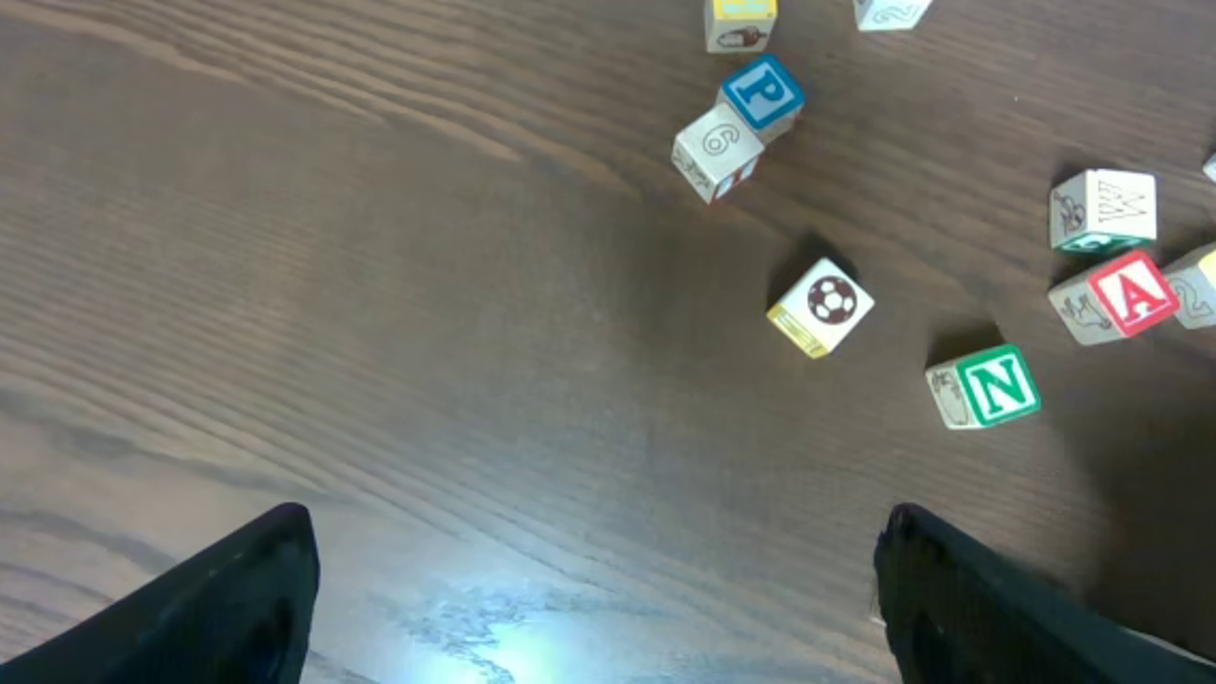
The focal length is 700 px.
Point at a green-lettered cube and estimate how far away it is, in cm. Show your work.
Position in the image: (981, 385)
Opposite edges: (973, 355), (996, 424)
Apparent size = √((996 − 973)² + (424 − 355)²) = 73 px
Actual size ≈ 3.0 cm
Distance = focal length × actual size ÷ apparent size = 700 × 3.0 ÷ 73 = 28.8 cm
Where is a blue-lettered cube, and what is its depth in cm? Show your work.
Position in the image: (764, 95)
Opposite edges: (739, 74), (791, 125)
Apparent size = √((791 − 739)² + (125 − 74)²) = 73 px
Actual size ≈ 3.4 cm
Distance = focal length × actual size ÷ apparent size = 700 × 3.4 ÷ 73 = 32.6 cm
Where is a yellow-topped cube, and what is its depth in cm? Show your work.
Position in the image: (740, 7)
Opposite edges: (706, 8), (776, 8)
Apparent size = 776 − 706 = 70 px
Actual size ≈ 3.4 cm
Distance = focal length × actual size ÷ apparent size = 700 × 3.4 ÷ 70 = 34.0 cm
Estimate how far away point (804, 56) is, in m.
0.360
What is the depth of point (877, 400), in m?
0.323
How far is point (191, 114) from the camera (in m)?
0.368
